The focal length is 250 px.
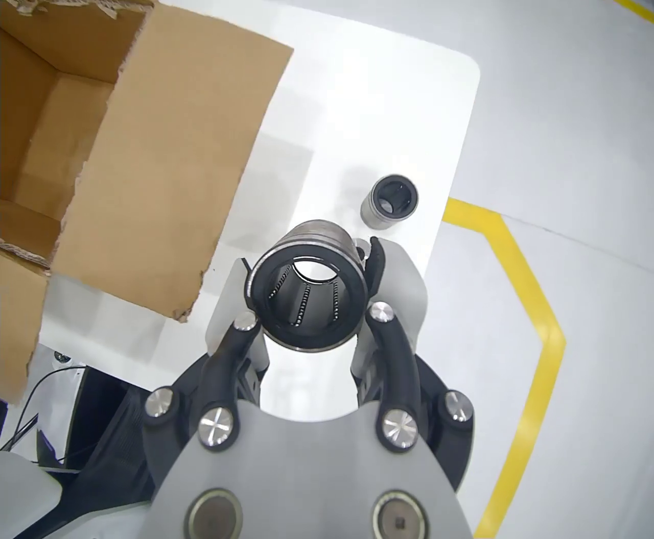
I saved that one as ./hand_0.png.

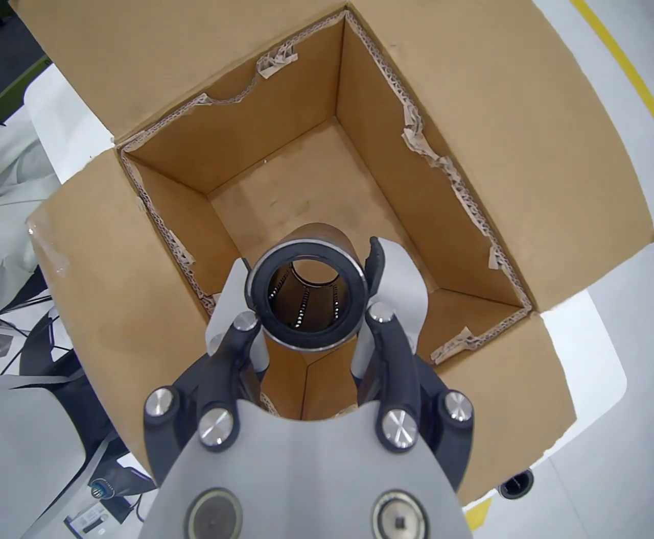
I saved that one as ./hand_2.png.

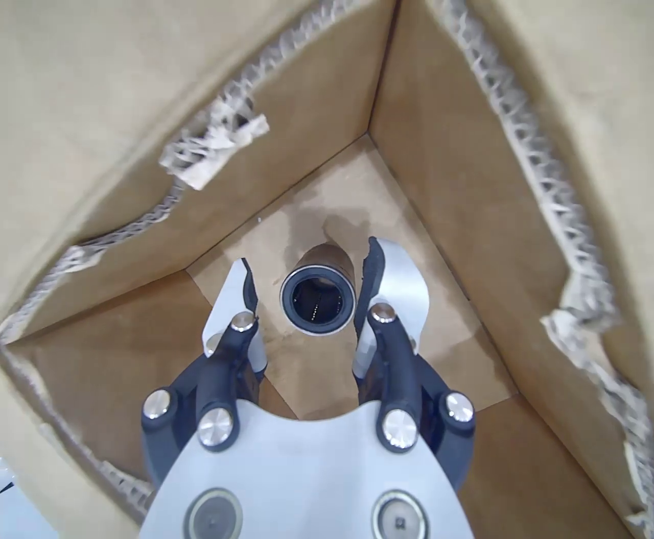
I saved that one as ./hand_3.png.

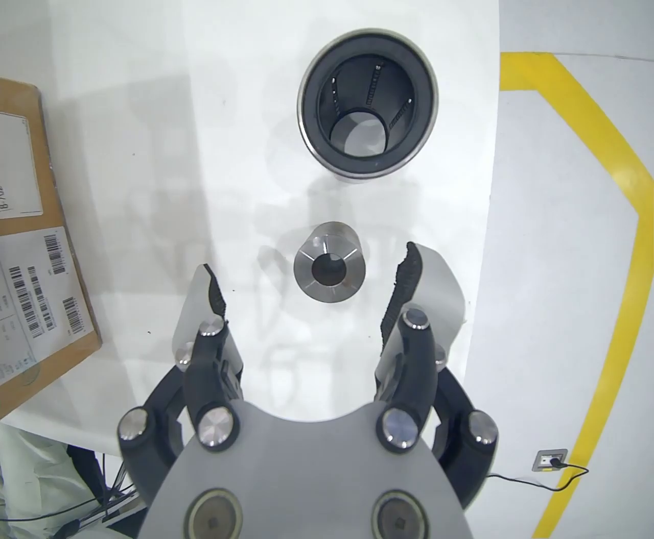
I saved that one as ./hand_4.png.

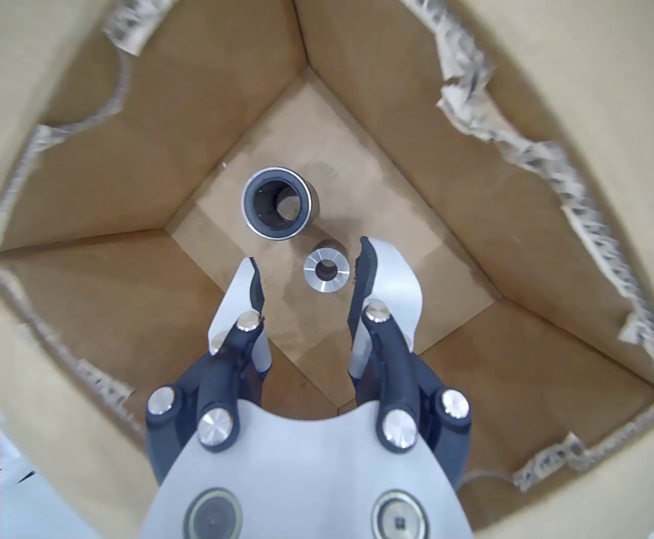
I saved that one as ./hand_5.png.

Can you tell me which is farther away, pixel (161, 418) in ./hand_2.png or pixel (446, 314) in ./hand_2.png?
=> It would be pixel (446, 314) in ./hand_2.png.
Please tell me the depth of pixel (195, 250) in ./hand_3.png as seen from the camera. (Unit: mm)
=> Pixel (195, 250) in ./hand_3.png sits about 197 millimeters away.
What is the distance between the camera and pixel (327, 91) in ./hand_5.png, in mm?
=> Around 214 millimeters.
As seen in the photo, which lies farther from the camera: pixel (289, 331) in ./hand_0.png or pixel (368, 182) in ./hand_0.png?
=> Pixel (368, 182) in ./hand_0.png is the farther one.
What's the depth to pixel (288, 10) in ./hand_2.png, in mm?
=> Its depth is about 181 millimeters.
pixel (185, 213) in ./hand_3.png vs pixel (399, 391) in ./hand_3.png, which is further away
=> It's pixel (185, 213) in ./hand_3.png.
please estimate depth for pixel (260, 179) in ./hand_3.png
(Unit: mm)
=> Its depth is about 137 millimeters.
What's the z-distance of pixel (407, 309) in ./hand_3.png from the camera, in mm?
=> Pixel (407, 309) in ./hand_3.png sits about 81 millimeters away.
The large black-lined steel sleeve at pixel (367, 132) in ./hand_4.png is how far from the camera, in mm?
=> The depth is 149 millimeters.
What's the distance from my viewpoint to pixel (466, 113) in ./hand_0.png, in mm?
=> It's about 325 millimeters away.
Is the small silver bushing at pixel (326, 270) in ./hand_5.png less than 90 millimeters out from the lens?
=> no
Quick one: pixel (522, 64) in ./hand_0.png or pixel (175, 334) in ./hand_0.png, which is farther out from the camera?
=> Pixel (522, 64) in ./hand_0.png, by depth.
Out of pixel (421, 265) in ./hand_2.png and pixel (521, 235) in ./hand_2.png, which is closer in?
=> Pixel (521, 235) in ./hand_2.png is nearer the lens.
